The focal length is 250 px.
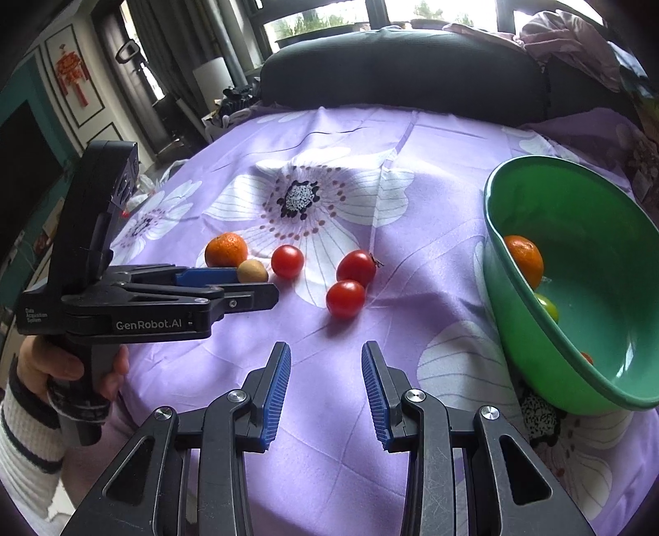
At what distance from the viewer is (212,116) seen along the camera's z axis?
25.88 inches

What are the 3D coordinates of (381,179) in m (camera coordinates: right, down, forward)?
(0.051, -0.099, 0.226)

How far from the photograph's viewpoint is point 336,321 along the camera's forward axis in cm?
18.2

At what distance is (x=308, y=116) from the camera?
479mm

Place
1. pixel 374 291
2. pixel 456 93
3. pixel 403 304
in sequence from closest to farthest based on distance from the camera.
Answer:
pixel 403 304
pixel 374 291
pixel 456 93

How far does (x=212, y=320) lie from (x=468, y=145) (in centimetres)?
39.3

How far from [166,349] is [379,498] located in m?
0.19

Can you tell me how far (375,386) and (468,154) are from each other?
340 mm

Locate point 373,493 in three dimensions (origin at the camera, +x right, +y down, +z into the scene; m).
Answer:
(0.022, 0.101, 0.089)

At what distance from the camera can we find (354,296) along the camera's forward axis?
0.554ft

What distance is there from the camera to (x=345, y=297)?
0.17m

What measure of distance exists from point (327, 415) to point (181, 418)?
0.09 meters

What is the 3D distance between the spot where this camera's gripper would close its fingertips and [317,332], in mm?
51

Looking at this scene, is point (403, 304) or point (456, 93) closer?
point (403, 304)

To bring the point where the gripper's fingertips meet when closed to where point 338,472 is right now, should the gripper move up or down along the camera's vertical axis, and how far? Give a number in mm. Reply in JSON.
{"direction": "down", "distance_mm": 61}

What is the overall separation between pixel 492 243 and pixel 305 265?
0.15 meters

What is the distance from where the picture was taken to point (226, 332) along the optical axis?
0.19 metres

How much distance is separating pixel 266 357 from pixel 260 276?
0.07m

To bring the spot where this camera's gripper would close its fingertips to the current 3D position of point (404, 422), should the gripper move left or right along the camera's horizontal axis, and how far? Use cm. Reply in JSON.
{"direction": "right", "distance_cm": 2.4}

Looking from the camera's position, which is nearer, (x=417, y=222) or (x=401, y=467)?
(x=401, y=467)

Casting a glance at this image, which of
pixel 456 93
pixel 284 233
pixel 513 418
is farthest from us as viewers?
pixel 456 93

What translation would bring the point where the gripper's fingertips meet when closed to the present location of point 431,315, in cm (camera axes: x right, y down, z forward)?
(6.0, -1.8, 1.2)

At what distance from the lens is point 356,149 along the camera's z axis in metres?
0.32

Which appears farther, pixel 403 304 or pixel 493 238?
pixel 403 304

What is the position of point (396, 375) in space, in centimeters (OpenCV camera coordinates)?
(2.7, 3.6, 9.2)

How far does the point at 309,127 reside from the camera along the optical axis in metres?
0.41

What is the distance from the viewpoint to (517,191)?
6.23 inches
